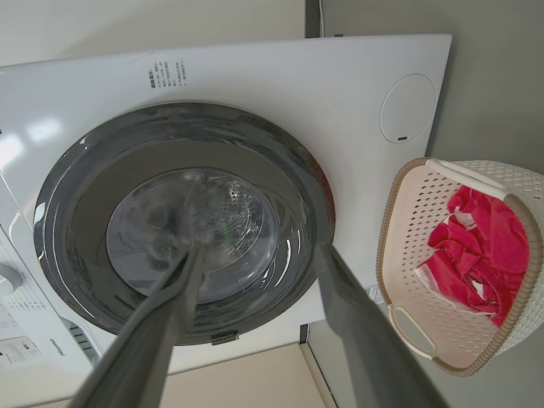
In the actual world, pixel (329, 136) is how far from pixel (169, 116)? Use a full sentence.

The distance separating pixel (329, 136) and pixel (169, 116) is roughly 9.8 inches.

Estimate the true distance between pixel (158, 233) and pixel (8, 131). Use a full sentence.

Pixel (158, 233) and pixel (8, 131) are 10.3 inches apart.

Please tell me the depth of pixel (8, 131) as seen from the camera. Use a full sentence.

Relative to the camera, pixel (8, 131) sits at a depth of 14.5 inches.

Estimate the real-world distance between pixel (540, 23) and pixel (515, 233). Tell me briefly.

Straight-line distance, pixel (540, 23) to pixel (515, 233): 10.2 inches.

For this photo, is pixel (169, 116) or pixel (470, 205) closer to the camera? Use a full sentence.

Of pixel (169, 116) and pixel (470, 205), the lower depth value goes to pixel (169, 116).

Of pixel (158, 233) and pixel (540, 23), which is a longer way from the camera? Use a full sentence.

Of pixel (158, 233) and pixel (540, 23), the more remote from the camera is pixel (158, 233).

